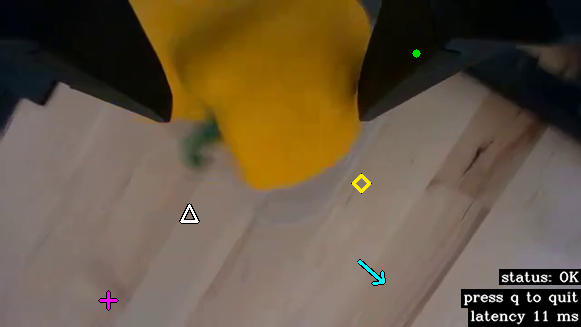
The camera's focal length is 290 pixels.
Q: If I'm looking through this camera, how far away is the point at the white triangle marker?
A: about 220 millimetres
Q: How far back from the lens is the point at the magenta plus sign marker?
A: about 226 millimetres
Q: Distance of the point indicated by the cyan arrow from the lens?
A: about 211 millimetres
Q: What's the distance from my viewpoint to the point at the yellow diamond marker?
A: about 211 millimetres
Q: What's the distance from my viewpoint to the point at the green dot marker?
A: about 67 millimetres
